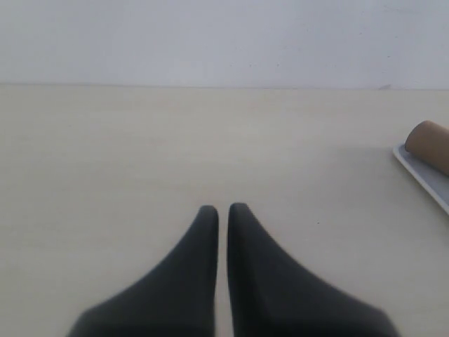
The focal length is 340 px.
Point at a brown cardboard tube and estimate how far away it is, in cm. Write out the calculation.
Pixel: (428, 142)
Edges: (425, 161), (444, 128)
Span in pixels = sqrt((444 - 425)**2 + (161 - 128)**2) = 38 px
Actual span ~ 5.0 cm
Distance = focal length * actual span / span in pixels = 340 * 5.0 / 38 = 44.7 cm
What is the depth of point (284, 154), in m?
0.496
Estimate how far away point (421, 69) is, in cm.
69.4
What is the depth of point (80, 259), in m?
0.333
